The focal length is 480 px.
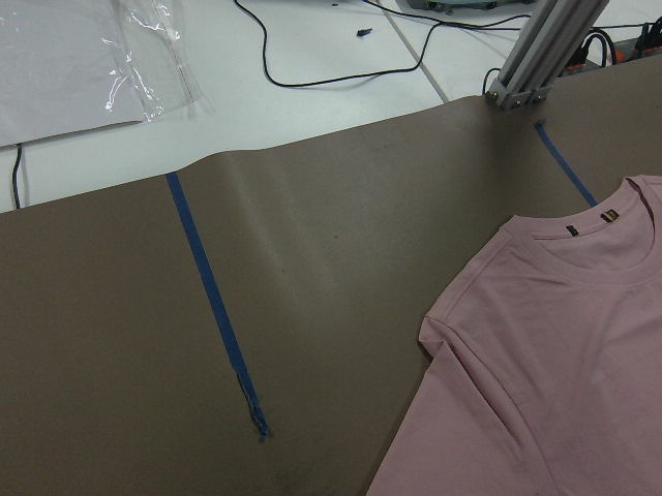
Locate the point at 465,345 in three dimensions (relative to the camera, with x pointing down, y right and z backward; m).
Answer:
(0.081, 0.115, -0.411)

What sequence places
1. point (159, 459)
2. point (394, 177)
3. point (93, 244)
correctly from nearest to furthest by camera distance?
point (159, 459) → point (93, 244) → point (394, 177)

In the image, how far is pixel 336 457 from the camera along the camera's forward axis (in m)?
0.356

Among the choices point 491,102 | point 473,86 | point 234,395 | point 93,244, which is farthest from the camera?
point 473,86

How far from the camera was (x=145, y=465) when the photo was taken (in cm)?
33.7

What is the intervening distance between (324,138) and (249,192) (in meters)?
0.103

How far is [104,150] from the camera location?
58.4 centimetres

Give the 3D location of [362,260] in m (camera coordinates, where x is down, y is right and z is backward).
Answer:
(0.009, 0.028, -0.439)

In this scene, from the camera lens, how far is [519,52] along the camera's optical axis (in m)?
0.509

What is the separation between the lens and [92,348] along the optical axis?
370 mm

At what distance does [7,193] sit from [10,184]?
1.3 cm

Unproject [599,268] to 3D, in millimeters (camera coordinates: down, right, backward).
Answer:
(17, 262, -470)

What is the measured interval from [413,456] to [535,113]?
414 millimetres

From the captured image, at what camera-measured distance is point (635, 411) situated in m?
0.404

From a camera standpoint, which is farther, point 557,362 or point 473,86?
point 473,86

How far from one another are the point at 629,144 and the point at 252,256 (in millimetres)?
458

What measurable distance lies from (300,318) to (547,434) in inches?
8.64

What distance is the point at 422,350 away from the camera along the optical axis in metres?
0.406

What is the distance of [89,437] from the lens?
0.340 meters

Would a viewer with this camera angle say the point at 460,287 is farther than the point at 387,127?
No

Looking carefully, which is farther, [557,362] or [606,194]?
[606,194]

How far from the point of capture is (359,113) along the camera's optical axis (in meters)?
0.676

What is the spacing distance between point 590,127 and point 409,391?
0.396m
